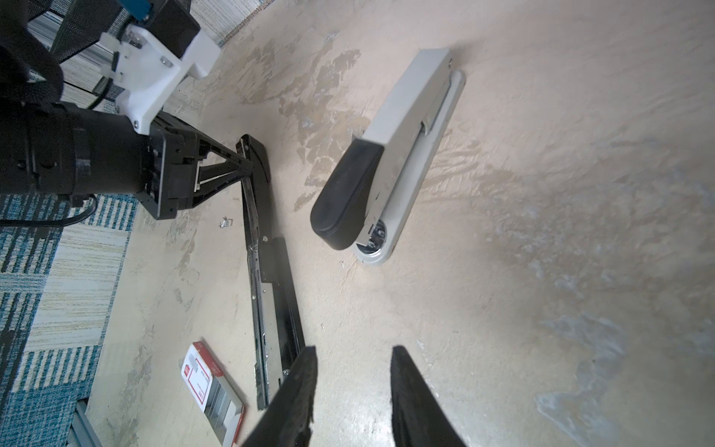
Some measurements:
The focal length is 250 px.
Q: Find the depth of the spot at <240, 102>. Answer in cm. Round it.
A: 40 cm
Q: What distance is the spot at <287, 418> from the camera at (cm)? Round it.
A: 6 cm
Q: Which is at less depth: the spot at <314, 211> or the spot at <394, 324>?
A: The spot at <314, 211>
Q: How far away from the viewer does the spot at <438, 251> sit (cm)? Round it.
A: 18 cm
Q: Where along the depth axis is the spot at <527, 363>, counting from the camera (cm)? Round it.
A: 14 cm
Q: Please tell me the depth of the spot at <617, 206> as seen from the camera. Answer in cm. Round it.
A: 13 cm
